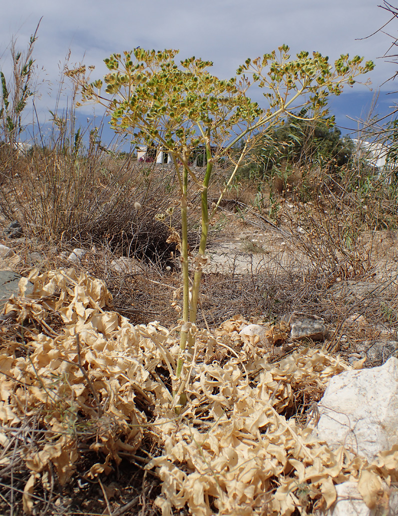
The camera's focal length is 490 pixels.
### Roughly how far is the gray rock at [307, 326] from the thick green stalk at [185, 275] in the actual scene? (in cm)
61.3 centimeters.

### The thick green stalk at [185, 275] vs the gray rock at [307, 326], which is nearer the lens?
The thick green stalk.

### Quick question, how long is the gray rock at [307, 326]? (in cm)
13.5 centimeters.

